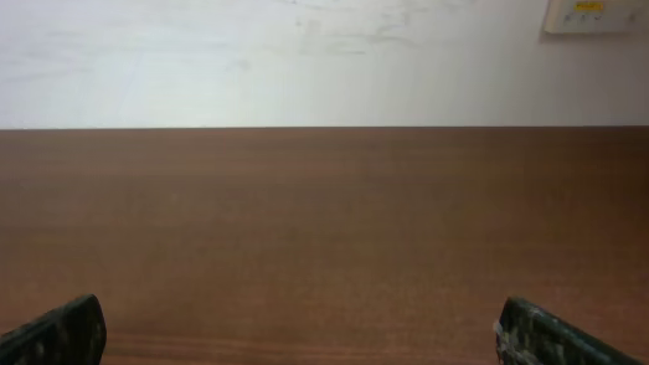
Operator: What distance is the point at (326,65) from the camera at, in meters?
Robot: Somewhere near 0.582 m.
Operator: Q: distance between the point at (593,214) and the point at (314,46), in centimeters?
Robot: The distance is about 39.6 cm.
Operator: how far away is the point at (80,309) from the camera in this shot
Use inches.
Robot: The depth is 3.3 in.
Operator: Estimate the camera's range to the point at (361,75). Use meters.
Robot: 0.591 m or so.
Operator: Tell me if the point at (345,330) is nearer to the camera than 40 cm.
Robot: Yes.
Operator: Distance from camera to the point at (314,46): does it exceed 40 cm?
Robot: Yes.
